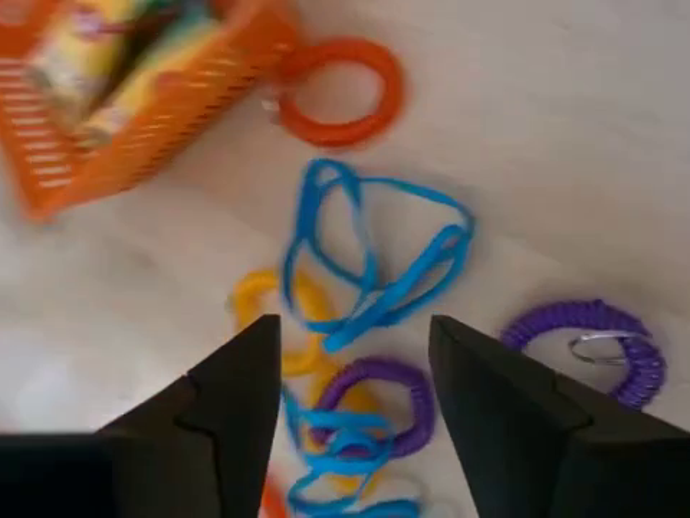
Query: Measured horizontally, which side edge of the photo is a longer distance from the orange basket at x=46, y=158: left or right?
Result: Right.
Query: Which sideways direction, left or right, would not bring the gripper nearer to the purple coil at x=595, y=315 as the camera sees it?
Result: Left.
Query: To blur out the part of the orange basket at x=46, y=158 for privacy, which half of the image can stay sharp, right or left?
Result: Right.
